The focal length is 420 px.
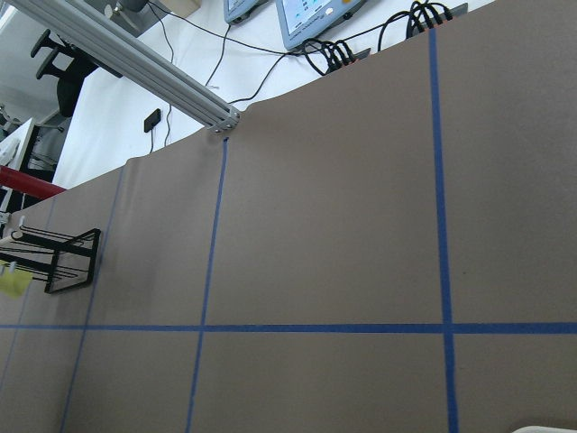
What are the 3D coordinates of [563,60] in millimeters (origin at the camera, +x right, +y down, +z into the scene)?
(293, -165, 442)

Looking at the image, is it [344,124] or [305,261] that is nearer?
[305,261]

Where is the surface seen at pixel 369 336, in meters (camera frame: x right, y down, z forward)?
(0.092, 0.138, 0.474)

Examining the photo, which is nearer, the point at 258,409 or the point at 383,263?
the point at 383,263

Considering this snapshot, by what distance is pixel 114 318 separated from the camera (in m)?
0.809

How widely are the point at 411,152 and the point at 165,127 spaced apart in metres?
0.820

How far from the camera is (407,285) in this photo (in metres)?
0.466

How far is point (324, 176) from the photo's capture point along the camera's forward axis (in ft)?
1.953

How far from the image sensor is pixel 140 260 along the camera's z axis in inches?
32.23

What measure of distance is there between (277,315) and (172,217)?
33.8cm

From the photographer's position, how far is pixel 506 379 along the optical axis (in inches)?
14.91

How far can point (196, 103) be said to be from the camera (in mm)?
735

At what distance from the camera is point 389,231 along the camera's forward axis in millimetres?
503

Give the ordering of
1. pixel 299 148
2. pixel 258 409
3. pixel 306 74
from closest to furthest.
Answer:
pixel 258 409
pixel 299 148
pixel 306 74

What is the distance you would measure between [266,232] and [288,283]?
0.314 feet

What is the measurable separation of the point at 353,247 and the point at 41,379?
0.800 metres

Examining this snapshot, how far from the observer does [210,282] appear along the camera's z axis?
0.670m

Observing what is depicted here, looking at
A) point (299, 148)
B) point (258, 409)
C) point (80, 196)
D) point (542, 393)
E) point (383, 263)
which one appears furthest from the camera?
point (80, 196)

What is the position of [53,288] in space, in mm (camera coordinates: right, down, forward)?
(-570, 178, 1007)

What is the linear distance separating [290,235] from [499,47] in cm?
35.3

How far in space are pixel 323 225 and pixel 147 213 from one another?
44.8cm

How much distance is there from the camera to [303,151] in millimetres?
637

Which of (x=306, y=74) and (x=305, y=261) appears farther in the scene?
(x=306, y=74)
